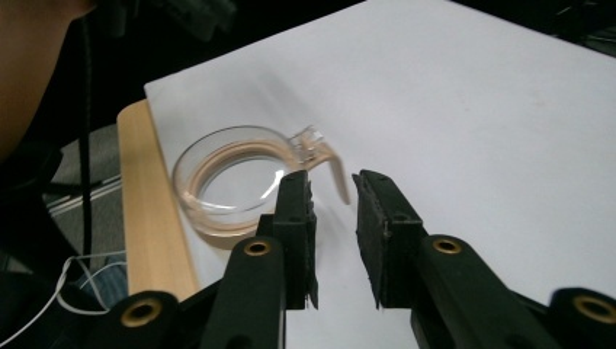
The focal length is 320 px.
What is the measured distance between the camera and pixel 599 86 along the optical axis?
13.20 inches

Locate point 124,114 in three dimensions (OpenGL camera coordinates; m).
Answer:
(-0.269, 0.088, -0.461)

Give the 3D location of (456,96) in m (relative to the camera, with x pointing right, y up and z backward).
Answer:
(0.171, 0.088, -0.359)

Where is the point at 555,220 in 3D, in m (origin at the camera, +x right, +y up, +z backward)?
(0.194, -0.036, -0.245)

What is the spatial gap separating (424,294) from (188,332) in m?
0.051

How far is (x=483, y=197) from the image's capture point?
26.9 centimetres

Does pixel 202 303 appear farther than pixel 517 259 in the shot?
No

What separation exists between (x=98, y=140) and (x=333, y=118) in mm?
1366

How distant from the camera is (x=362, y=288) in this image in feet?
0.769

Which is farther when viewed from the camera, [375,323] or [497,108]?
[497,108]

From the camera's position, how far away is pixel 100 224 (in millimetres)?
1104

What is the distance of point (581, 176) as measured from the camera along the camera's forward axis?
0.874ft

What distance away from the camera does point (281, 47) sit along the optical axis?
0.496 metres

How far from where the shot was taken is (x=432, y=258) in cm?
6.4

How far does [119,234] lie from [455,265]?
47.65 inches

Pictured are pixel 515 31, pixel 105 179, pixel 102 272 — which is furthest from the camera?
pixel 105 179

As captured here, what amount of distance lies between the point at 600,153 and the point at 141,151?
0.486m

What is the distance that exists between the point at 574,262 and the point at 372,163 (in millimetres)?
171

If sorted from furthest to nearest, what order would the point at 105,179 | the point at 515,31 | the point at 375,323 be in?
the point at 105,179 → the point at 515,31 → the point at 375,323

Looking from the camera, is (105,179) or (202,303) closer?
(202,303)

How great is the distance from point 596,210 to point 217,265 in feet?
1.010

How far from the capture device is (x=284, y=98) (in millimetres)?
408

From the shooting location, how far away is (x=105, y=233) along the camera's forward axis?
3.543 ft
